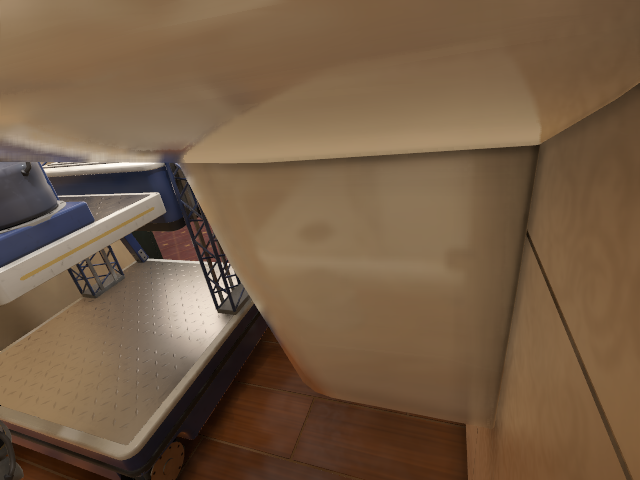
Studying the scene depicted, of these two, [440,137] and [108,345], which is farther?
[108,345]

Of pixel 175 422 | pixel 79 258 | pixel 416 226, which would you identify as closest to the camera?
pixel 416 226

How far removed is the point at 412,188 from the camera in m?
0.221

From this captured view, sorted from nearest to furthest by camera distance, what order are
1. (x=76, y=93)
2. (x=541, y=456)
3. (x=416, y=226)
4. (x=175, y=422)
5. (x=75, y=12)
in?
1. (x=75, y=12)
2. (x=76, y=93)
3. (x=541, y=456)
4. (x=416, y=226)
5. (x=175, y=422)

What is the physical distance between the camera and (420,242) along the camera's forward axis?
240 millimetres

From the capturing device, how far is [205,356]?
759 millimetres

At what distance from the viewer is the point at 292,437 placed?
749 mm

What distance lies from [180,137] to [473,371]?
0.947 ft

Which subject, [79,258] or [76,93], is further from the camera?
[79,258]

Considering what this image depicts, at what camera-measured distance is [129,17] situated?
72 mm

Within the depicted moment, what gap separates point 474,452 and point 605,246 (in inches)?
21.28

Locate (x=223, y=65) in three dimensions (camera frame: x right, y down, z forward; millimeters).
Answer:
(-23, -42, 82)

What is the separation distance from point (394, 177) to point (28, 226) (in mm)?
554

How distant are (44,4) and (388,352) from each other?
1.018 feet

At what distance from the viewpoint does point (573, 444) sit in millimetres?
132

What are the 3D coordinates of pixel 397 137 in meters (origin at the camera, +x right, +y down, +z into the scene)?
(0.036, -0.047, 0.156)

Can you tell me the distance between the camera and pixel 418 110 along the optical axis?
0.366 feet

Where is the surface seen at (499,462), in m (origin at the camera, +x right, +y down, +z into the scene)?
(0.157, 0.195, 0.296)

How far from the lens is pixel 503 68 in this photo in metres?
0.081

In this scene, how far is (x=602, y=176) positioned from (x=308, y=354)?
0.977ft

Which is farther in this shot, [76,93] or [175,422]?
[175,422]

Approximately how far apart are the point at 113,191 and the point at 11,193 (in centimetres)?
28.6

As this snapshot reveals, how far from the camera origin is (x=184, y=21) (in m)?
0.070
